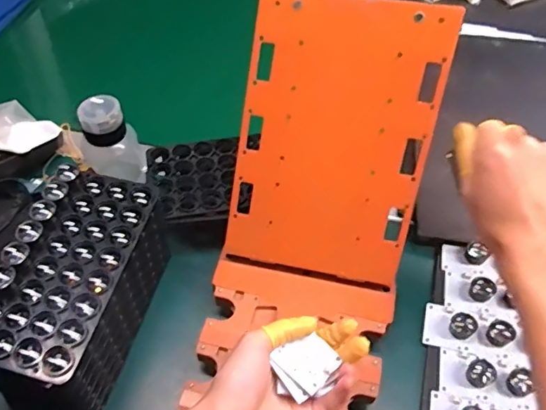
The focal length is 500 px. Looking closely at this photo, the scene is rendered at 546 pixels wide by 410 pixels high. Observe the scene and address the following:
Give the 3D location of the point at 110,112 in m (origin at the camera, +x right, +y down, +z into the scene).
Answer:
(-0.164, -0.093, 0.501)

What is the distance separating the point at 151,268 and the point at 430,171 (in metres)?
0.333

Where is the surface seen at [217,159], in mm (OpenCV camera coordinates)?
(-61, -48, 545)

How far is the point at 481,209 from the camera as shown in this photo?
0.413 metres

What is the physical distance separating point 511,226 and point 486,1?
566mm

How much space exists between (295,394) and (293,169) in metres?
0.195

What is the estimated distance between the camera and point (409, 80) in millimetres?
433

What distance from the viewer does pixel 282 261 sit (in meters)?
0.476

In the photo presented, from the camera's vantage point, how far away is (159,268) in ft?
1.666

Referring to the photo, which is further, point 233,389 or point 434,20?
point 434,20

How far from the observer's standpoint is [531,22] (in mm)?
800

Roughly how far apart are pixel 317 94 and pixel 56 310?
27.9 centimetres

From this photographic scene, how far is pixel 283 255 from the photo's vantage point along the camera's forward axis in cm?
47.5

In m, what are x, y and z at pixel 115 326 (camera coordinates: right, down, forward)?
(-0.136, 0.105, 0.412)

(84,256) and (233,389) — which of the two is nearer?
(233,389)

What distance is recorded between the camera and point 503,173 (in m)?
0.402

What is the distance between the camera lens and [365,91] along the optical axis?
0.436 m

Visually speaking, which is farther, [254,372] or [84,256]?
[84,256]

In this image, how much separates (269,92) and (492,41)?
446mm

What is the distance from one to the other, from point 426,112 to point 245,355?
0.248 metres

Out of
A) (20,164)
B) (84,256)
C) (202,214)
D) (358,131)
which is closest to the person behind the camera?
(84,256)

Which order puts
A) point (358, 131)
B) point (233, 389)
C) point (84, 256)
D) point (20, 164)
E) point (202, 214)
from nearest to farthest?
point (233, 389) → point (84, 256) → point (358, 131) → point (202, 214) → point (20, 164)

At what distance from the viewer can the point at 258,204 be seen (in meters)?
0.470
